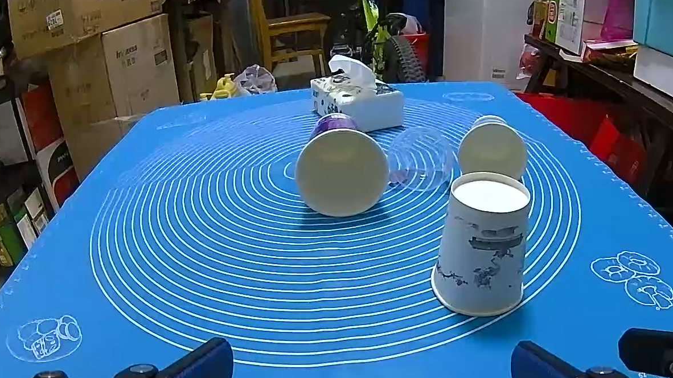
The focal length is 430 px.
Q1. Moving sideways, through which edge could the black shelf rack at (21, 176) leave the frame after the shorter trip: right or left?
A1. left

Q2. Which half of the photo, right or left, would you crop off to get rid of the white cup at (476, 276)?
A2. right

